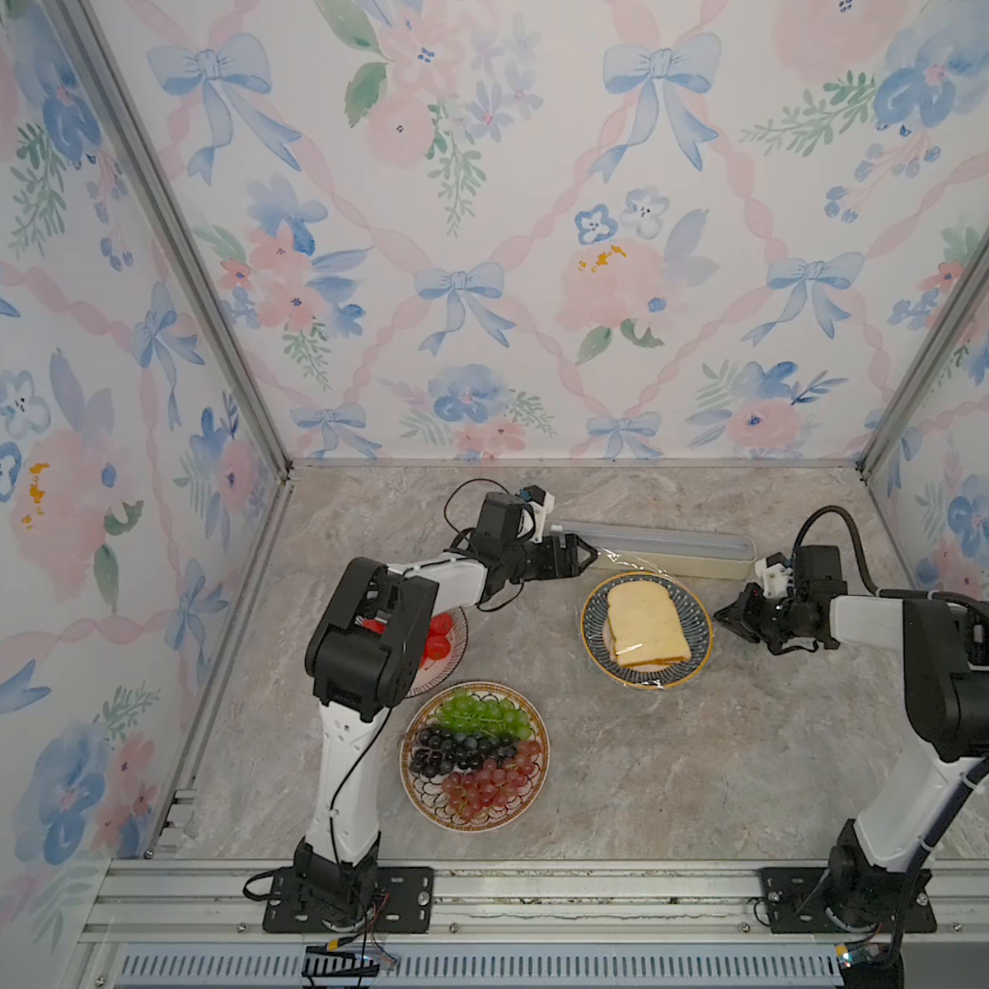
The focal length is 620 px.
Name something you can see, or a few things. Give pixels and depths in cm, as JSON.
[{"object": "patterned fruit plate", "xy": [429, 793], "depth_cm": 82.7}, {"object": "black grapes", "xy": [437, 750], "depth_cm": 83.3}, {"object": "red grapes", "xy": [470, 789], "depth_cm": 80.7}, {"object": "green grapes", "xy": [462, 710], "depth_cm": 87.4}]
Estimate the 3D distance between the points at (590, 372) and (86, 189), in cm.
74.9
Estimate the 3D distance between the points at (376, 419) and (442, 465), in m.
0.16
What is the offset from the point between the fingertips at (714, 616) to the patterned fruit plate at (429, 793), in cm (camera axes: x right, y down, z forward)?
-43.6, 21.0, -18.5
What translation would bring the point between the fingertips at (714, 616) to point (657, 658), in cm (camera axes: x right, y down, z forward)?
-11.1, 5.0, -8.5
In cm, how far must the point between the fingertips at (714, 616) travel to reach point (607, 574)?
18.8
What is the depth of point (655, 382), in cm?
113.1
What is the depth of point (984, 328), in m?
0.96
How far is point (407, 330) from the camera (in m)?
1.05
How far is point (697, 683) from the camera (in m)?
0.94
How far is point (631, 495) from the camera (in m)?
1.19
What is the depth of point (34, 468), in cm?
64.3
